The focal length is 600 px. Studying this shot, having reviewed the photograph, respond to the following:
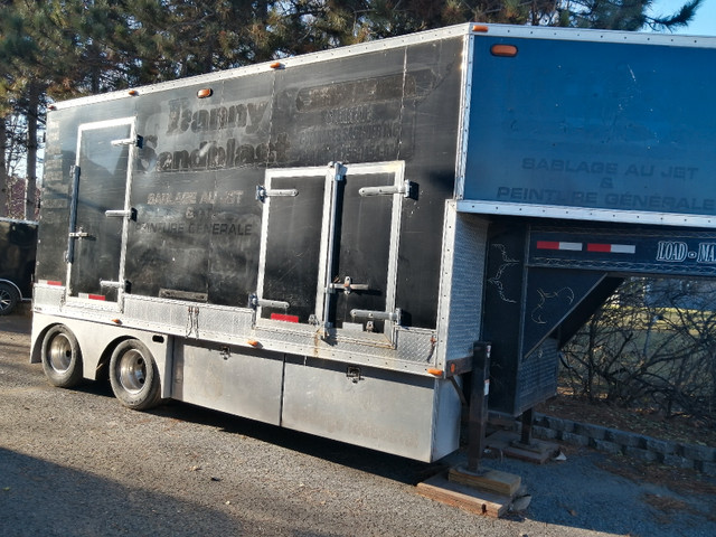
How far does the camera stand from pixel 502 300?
205 inches

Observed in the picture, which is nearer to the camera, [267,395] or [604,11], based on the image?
[267,395]

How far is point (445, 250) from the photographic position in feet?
15.5

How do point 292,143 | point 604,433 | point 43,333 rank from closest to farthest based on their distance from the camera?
point 292,143
point 604,433
point 43,333

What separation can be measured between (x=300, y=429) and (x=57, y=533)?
2172 millimetres

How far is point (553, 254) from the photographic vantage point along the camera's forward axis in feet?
16.2

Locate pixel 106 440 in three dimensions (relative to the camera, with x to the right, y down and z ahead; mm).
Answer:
(-2424, 1658, 5832)

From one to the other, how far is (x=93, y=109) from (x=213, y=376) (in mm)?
3747

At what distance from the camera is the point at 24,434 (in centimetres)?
579

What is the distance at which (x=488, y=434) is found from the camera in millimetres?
6691

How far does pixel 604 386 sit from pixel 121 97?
24.1ft

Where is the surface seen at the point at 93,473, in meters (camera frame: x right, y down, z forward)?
(-2.17, 1.68, 4.95)

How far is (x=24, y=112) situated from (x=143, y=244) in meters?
10.5

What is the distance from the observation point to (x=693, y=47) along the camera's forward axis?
177 inches

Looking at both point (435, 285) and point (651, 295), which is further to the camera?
point (651, 295)

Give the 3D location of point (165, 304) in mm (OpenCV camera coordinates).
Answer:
(-2064, 389, 6461)

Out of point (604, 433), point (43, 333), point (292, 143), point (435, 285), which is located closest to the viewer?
point (435, 285)

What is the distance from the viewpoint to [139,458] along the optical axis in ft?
17.7

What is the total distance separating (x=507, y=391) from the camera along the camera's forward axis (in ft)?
17.1

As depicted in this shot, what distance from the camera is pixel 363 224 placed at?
16.9ft

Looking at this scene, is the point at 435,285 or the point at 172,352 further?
the point at 172,352

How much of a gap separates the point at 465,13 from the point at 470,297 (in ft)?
18.3

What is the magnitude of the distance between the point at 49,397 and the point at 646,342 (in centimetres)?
763
